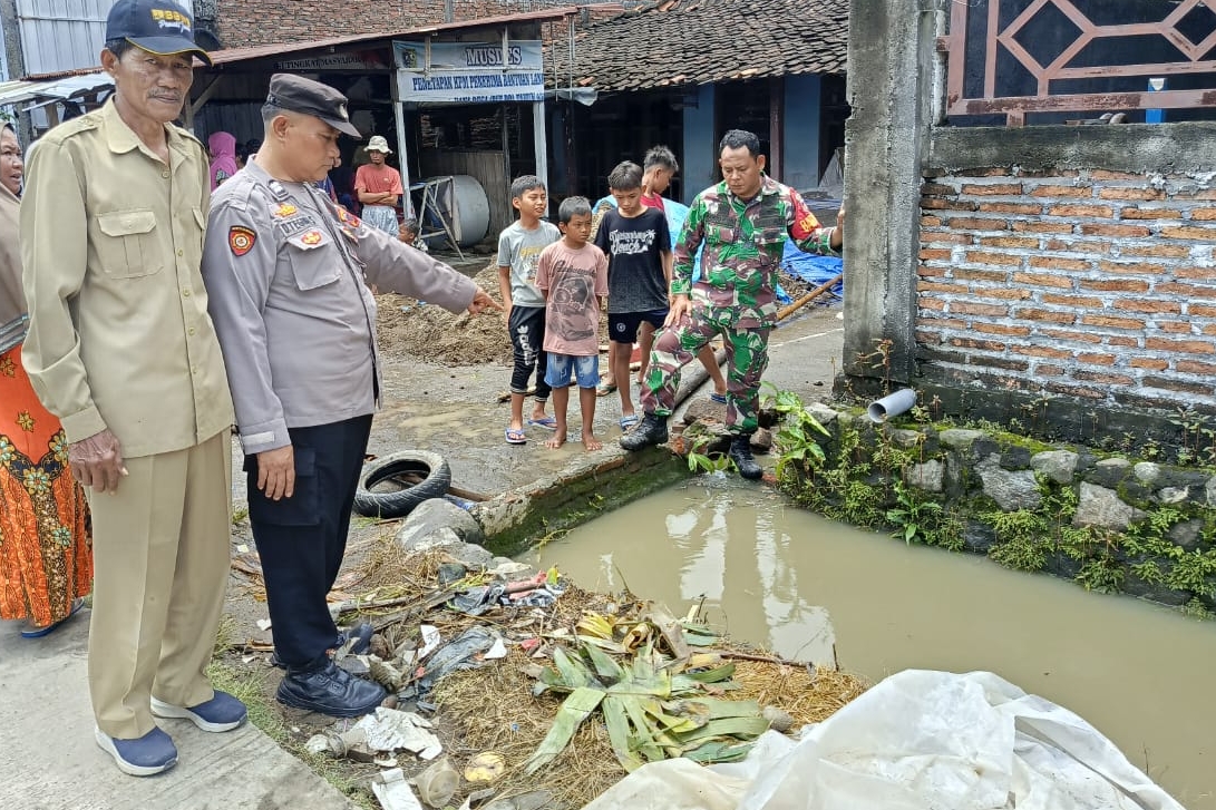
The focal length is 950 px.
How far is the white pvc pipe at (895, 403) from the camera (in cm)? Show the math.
Edge pixels: (869, 417), (916, 393)
Actual span: about 27.4 cm
Apparent span = sqrt((916 - 869)^2 + (417 - 393)^2) = 53 px
Distance from the camera = focal length * actual span / apparent span = 950 * 27.4 / 53 = 491.1 cm
